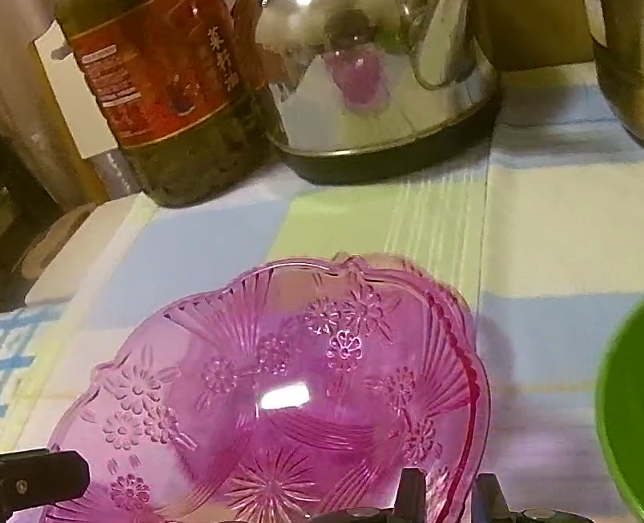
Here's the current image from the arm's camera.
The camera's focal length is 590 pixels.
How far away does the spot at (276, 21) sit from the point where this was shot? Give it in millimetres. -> Around 479 mm.
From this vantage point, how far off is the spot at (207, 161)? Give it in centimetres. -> It's 58.5 cm away.
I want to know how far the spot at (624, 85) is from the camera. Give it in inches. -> Somewhere near 15.9 in.
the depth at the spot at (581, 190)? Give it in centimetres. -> It's roughly 41.7 cm from the lens.
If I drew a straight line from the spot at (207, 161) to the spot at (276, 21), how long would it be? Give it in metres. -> Close to 0.164 m.
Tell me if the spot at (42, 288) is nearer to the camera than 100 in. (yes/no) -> Yes
